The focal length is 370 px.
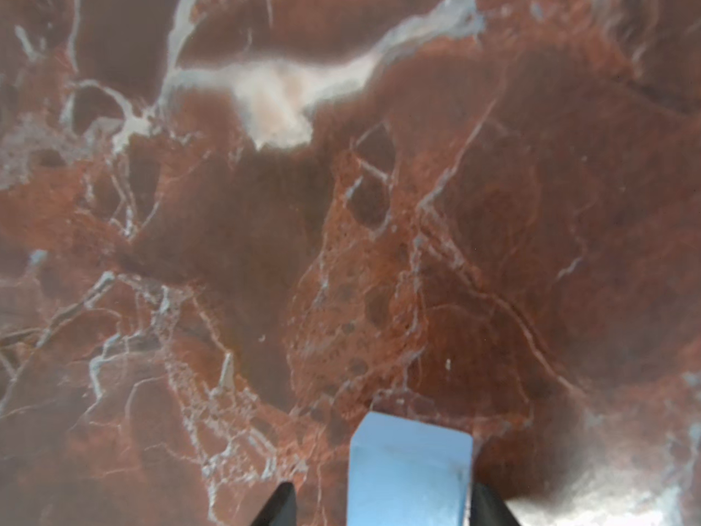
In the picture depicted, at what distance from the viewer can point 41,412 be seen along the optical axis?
0.156m

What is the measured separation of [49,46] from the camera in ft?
0.418

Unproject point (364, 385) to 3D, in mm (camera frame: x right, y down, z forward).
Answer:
(4, 32, 102)

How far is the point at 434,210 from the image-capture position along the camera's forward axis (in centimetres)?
8.9

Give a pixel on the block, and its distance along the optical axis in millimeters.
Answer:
[408, 502], 85 millimeters

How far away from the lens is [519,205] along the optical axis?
0.269 ft

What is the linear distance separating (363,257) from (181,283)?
0.200 feet

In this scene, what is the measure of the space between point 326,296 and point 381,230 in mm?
23

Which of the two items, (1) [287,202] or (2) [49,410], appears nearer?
(1) [287,202]

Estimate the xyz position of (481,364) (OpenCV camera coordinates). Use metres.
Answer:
(0.033, 0.024, 0.089)

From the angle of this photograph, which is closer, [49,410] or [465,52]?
[465,52]

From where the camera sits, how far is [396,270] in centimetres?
9.5

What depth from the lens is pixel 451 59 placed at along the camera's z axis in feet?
0.276

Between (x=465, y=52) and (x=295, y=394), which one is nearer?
(x=465, y=52)

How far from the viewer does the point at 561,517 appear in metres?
0.086

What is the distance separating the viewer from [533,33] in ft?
0.254

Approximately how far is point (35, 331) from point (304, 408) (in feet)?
0.372

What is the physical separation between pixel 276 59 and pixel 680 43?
0.088m
